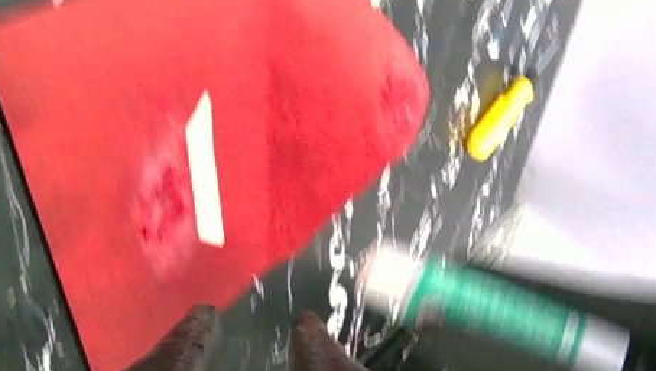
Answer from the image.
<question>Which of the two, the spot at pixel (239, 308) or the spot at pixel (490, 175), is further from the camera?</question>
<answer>the spot at pixel (490, 175)</answer>
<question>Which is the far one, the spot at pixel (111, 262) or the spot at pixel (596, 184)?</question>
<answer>the spot at pixel (596, 184)</answer>
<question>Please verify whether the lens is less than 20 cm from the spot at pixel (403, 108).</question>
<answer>no</answer>
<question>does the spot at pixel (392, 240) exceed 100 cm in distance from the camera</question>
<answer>no</answer>
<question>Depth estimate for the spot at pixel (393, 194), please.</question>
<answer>42.5 cm</answer>
